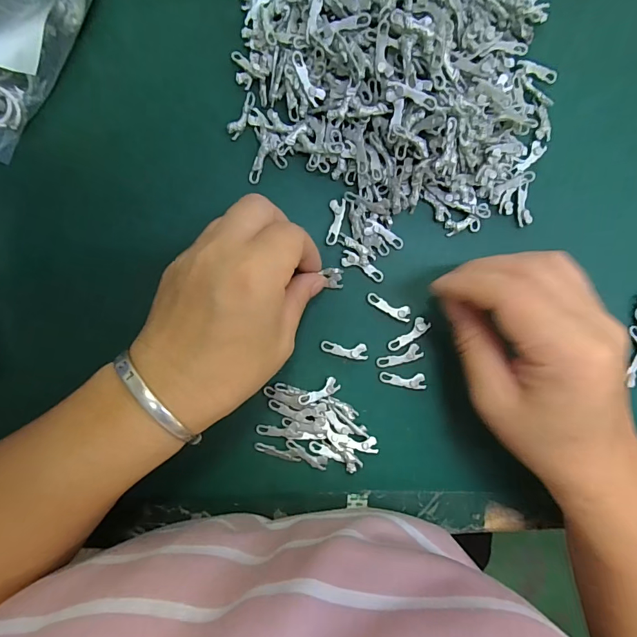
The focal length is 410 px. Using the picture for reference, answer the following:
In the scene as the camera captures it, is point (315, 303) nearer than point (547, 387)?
No

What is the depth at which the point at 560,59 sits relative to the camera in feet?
0.83

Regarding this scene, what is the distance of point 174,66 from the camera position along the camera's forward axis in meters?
0.24

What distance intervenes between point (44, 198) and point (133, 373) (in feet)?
0.46

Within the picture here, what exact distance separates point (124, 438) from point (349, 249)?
155mm

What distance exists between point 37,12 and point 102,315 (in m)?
0.16

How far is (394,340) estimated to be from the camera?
0.835 ft

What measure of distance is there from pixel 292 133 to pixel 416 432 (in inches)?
7.70

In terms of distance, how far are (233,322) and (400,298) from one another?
0.12 m

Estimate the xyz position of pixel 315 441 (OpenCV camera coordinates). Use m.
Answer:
(-0.002, 0.076, 0.254)

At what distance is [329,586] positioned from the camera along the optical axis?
0.543ft

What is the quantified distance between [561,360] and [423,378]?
94 millimetres

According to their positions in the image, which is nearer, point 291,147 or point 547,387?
point 547,387

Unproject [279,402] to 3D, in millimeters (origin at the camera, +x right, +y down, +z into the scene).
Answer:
(-24, 51, 251)

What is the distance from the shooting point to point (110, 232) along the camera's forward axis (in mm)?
248

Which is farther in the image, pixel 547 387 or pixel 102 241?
pixel 102 241

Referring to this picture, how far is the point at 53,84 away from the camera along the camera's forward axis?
9.25 inches

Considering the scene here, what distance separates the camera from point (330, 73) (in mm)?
233

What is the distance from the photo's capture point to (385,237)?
250mm

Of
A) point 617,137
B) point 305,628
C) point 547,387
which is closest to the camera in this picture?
point 305,628

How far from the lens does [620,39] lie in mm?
253

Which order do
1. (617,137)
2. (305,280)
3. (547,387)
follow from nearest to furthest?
1. (547,387)
2. (305,280)
3. (617,137)

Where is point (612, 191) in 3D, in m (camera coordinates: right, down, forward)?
(0.183, -0.079, 0.258)
